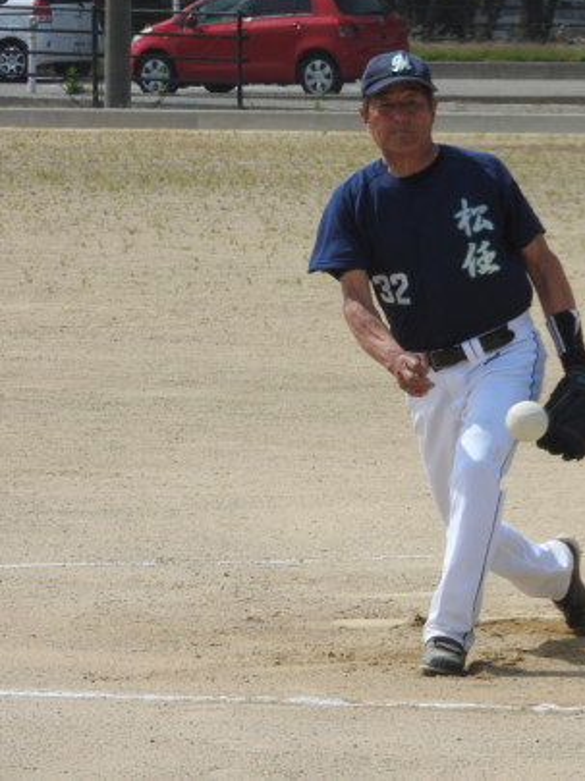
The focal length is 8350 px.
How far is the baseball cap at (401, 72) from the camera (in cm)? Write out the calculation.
Edge pixels: (361, 79), (431, 73)
True span ≈ 17.9 cm
Span in the image = √((431 − 361)² + (79 − 73)²) = 70 px
Depth = focal length × true span ÷ span in the image = 8350 × 17.9 ÷ 70 = 2135.2 cm
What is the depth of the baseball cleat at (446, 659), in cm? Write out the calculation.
Edge pixels: (421, 656), (467, 656)
True span ≈ 11.5 cm
Span in the image = 467 − 421 = 46 px
Depth = focal length × true span ÷ span in the image = 8350 × 11.5 ÷ 46 = 2087.5 cm
